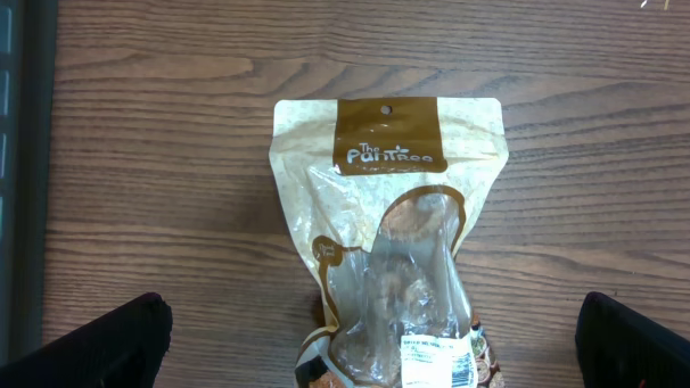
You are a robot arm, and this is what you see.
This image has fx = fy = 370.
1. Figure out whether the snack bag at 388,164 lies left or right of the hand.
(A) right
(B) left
A
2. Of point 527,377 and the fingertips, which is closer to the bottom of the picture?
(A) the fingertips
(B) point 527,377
B
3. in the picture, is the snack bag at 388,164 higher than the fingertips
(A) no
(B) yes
B
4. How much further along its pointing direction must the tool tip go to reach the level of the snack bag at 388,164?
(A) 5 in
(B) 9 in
A
